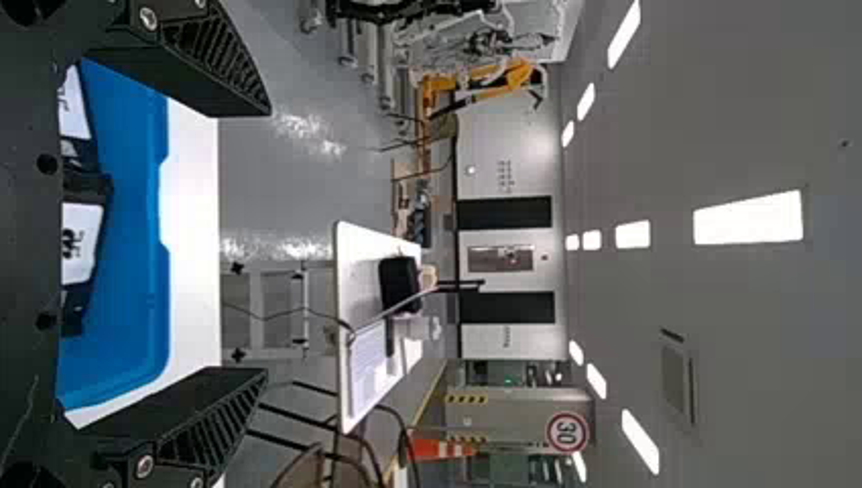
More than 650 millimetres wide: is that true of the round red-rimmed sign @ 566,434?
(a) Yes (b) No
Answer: b
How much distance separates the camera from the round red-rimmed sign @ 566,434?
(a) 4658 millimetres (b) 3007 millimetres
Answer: a
